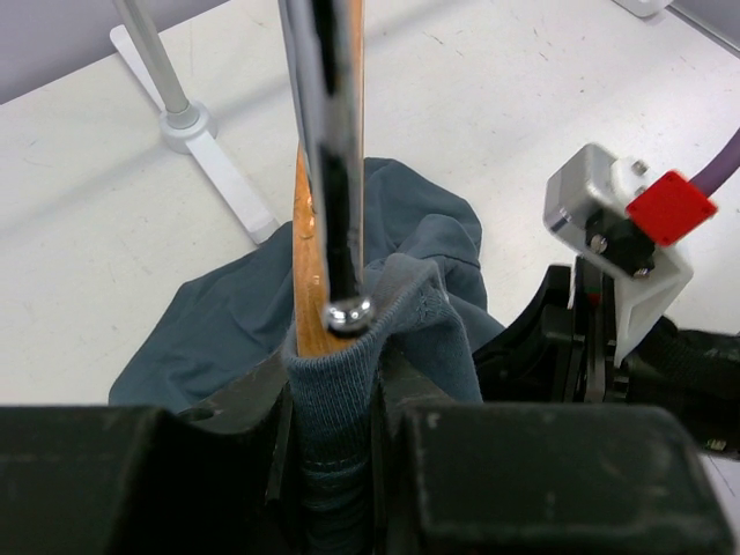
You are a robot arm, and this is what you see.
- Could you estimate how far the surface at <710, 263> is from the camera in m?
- 0.449 m
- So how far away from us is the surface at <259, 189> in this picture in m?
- 0.499 m
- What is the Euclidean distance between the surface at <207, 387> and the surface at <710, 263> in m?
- 0.502 m
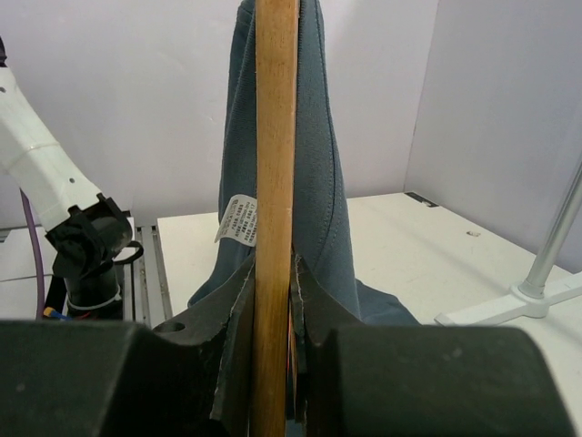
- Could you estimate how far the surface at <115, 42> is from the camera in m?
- 0.642 m
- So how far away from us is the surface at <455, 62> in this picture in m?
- 0.843 m
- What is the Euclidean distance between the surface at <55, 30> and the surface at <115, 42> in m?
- 0.092 m
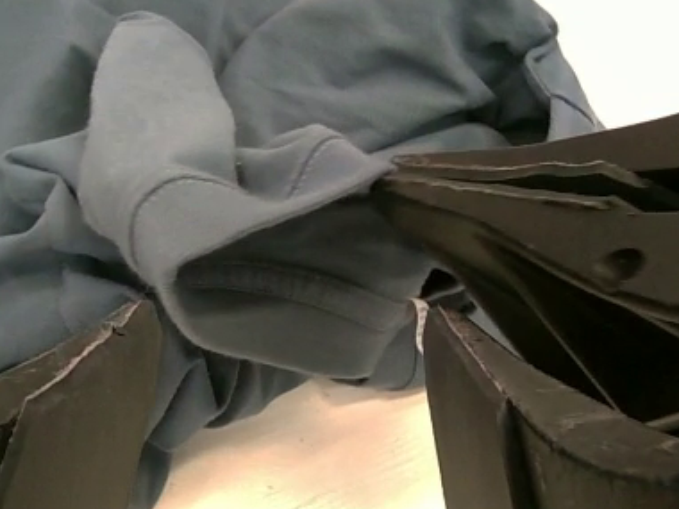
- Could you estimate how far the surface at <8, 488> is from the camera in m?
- 0.078 m
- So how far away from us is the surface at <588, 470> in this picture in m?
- 0.063 m
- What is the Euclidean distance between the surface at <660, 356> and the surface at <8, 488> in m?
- 0.098 m
